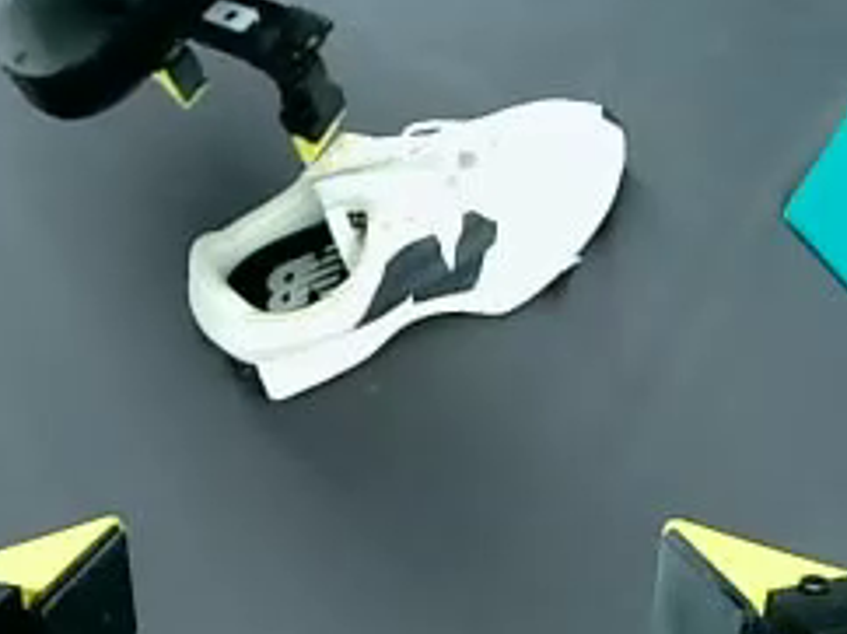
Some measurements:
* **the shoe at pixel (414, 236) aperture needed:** 12 centimetres
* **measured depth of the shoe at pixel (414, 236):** 41 centimetres
